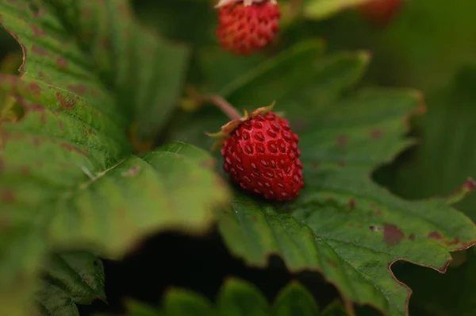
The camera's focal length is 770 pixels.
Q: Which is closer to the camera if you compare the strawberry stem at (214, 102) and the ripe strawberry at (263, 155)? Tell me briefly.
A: the ripe strawberry
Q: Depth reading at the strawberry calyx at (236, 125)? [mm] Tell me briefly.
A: About 111 millimeters.
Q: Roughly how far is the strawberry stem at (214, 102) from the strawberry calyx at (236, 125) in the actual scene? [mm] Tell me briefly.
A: About 19 millimeters.
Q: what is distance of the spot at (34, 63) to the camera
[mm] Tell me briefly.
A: Approximately 110 millimeters.
